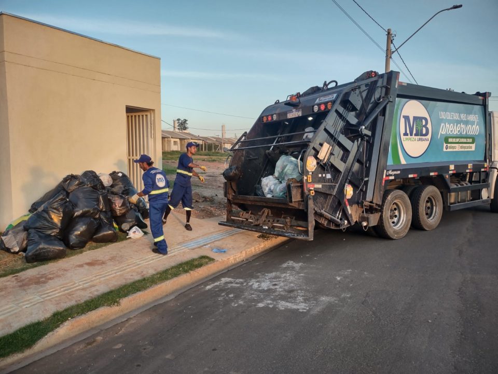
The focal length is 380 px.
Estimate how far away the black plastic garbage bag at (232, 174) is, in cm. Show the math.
Opposite edges: (222, 173), (241, 173)
Physical size ≈ 33.8 cm
Size in the image = 241 − 222 = 19 px
Distance from the camera = focal length × physical size ÷ size in the image = 380 × 33.8 ÷ 19 = 676.0 cm
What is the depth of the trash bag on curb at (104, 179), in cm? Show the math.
Opposite edges: (101, 173), (109, 186)
Physical size ≈ 28.6 cm
Size in the image = √((109 − 101)² + (186 − 173)²) = 15 px
Distance from the camera = focal length × physical size ÷ size in the image = 380 × 28.6 ÷ 15 = 724.5 cm
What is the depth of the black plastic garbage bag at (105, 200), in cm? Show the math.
Opposite edges: (102, 190), (105, 211)
Physical size ≈ 35.1 cm
Size in the image = √((105 − 102)² + (211 − 190)²) = 21 px
Distance from the camera = focal length × physical size ÷ size in the image = 380 × 35.1 ÷ 21 = 635.1 cm
